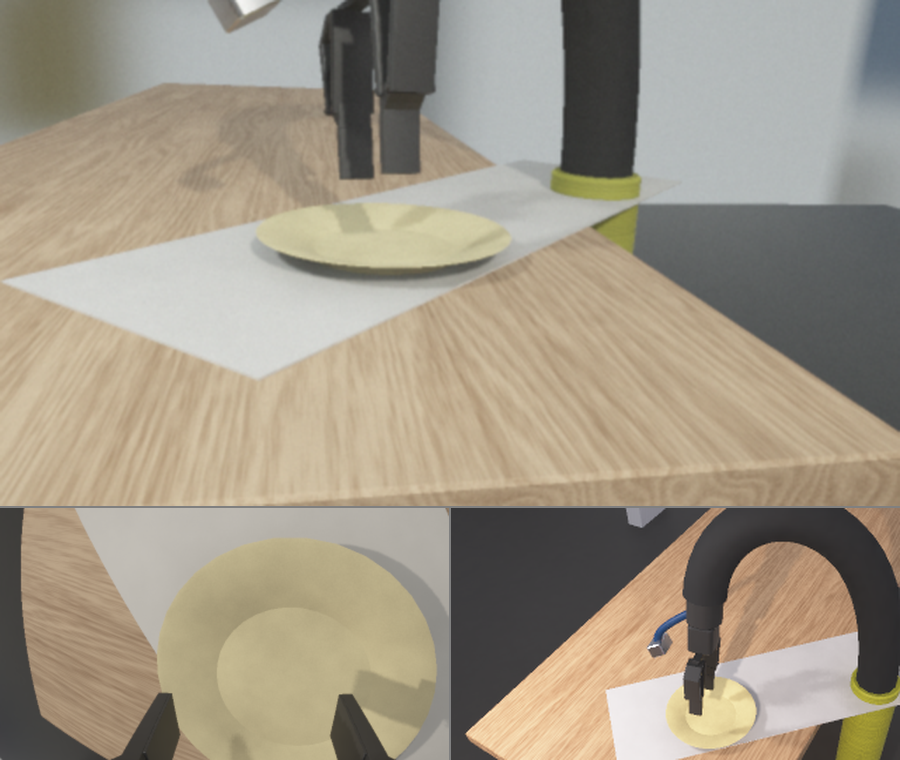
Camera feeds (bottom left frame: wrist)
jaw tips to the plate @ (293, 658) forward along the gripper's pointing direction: 4.7 centimeters.
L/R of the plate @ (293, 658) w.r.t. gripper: Right.
